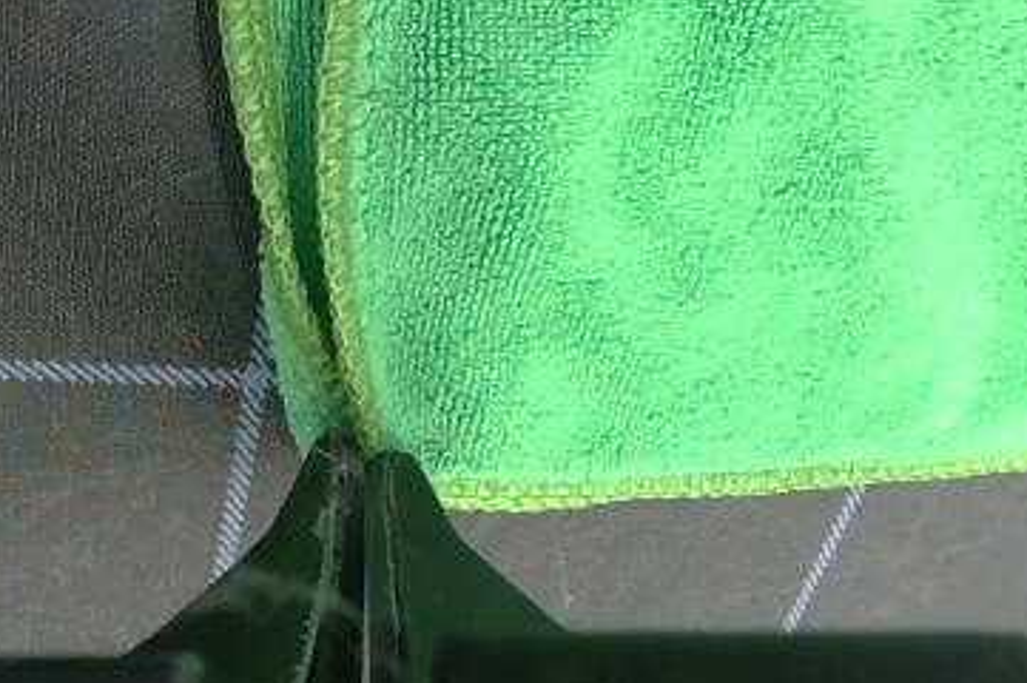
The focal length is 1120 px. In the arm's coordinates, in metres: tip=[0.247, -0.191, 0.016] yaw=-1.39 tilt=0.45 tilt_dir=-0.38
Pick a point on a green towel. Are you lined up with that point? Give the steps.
Green towel: pixel (763, 52)
Where the gripper would land: (356, 459)
Offset right in the image ≈ 0.050 m
Offset up in the image ≈ 0.054 m
Image right, in the arm's axes = (cos(yaw), sin(yaw)) = (cos(-1.39), sin(-1.39)) = (0.180, -0.984)
Image up, in the arm's axes = (-sin(yaw), cos(yaw)) = (0.984, 0.180)
Move = offset right × image right + offset up × image up = 0.050 × (0.180, -0.984) + 0.054 × (0.984, 0.180) = (0.062, -0.039) m
Target = tip + move = (0.247, -0.191) + (0.062, -0.039) = (0.309, -0.230) m
Length of the move = √(0.062² + (-0.039)²) = 0.073 m
Lined up (within 0.02 m)? 0.073 ≥ 0.02, so no
